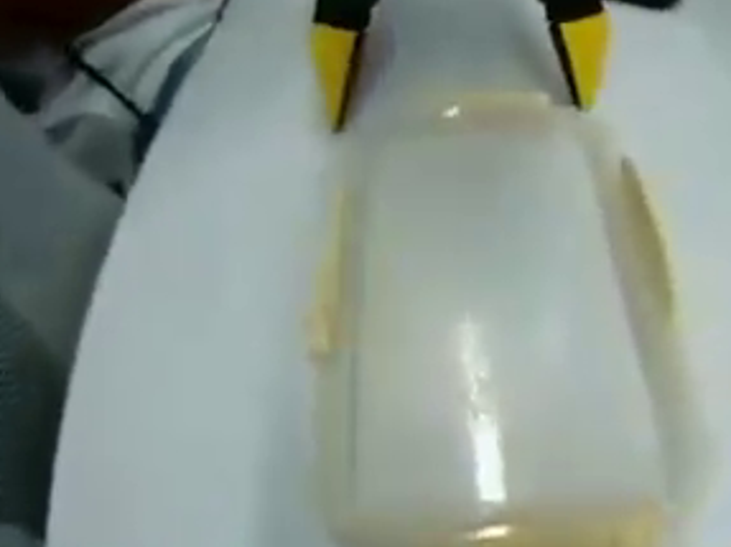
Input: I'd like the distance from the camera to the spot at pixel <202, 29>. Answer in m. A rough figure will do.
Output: 0.57 metres
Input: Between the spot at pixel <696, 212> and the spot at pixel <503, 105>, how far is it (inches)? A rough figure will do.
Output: 4 inches
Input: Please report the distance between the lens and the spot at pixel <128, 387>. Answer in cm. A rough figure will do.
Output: 18 centimetres
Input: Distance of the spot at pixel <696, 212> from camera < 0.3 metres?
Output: yes
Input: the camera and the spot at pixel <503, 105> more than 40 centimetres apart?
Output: no
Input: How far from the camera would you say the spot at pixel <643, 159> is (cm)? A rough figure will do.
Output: 21 centimetres
